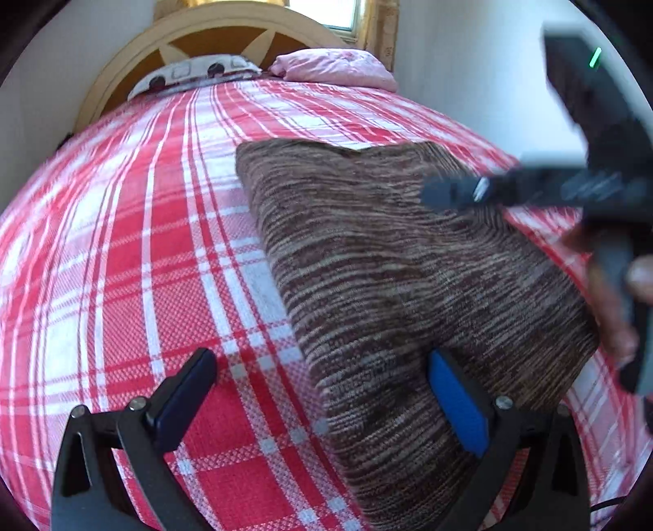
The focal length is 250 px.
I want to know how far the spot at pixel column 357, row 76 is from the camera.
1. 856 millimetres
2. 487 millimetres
1. 856 millimetres

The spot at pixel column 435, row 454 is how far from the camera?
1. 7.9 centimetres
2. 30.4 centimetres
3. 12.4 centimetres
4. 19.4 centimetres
1. 7.9 centimetres

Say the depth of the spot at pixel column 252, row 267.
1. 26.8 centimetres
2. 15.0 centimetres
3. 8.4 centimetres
2. 15.0 centimetres

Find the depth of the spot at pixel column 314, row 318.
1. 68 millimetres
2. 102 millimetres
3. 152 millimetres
2. 102 millimetres

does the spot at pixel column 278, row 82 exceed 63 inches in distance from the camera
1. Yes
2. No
2. No

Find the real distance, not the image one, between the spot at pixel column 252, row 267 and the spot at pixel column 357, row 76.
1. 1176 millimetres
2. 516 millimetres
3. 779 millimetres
1. 1176 millimetres

